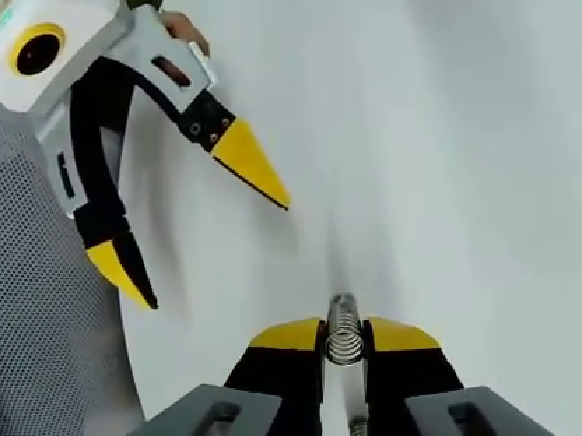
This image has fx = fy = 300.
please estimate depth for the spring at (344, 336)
Roughly 11.0 centimeters
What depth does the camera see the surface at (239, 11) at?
Roughly 25.0 centimeters
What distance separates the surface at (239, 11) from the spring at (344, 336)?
Roughly 30.3 centimeters
